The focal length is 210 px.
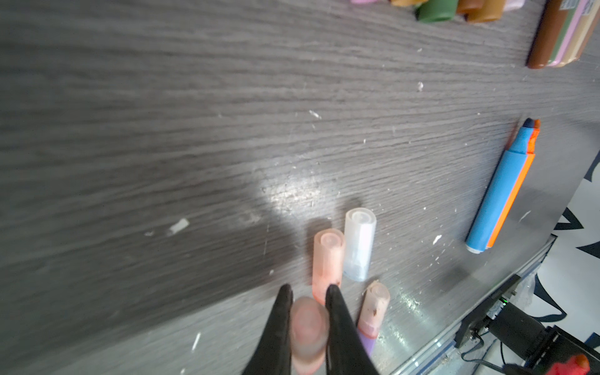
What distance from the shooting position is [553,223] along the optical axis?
444mm

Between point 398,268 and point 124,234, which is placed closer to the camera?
point 124,234

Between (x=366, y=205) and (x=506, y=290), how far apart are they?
467 mm

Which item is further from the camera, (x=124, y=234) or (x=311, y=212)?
(x=311, y=212)

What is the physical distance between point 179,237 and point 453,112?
6.02 inches

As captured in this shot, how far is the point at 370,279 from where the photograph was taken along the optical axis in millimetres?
150

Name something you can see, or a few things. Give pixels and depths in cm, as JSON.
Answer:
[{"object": "translucent pinkish pen cap", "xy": [308, 327], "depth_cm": 7.7}]

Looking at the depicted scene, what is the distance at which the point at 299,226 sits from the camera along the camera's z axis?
9.9 cm

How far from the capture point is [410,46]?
92 mm

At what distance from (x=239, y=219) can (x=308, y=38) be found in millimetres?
66

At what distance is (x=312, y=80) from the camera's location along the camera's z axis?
7.6cm

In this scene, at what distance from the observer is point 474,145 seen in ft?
0.502

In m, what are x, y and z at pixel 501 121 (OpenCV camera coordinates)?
(0.149, -0.042, 0.161)

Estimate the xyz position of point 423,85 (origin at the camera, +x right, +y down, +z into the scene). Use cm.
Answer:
(5.8, -4.4, 10.5)

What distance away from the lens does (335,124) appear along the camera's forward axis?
0.289 ft

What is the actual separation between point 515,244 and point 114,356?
488 mm

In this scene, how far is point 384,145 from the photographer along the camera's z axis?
107mm

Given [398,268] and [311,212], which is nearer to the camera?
[311,212]
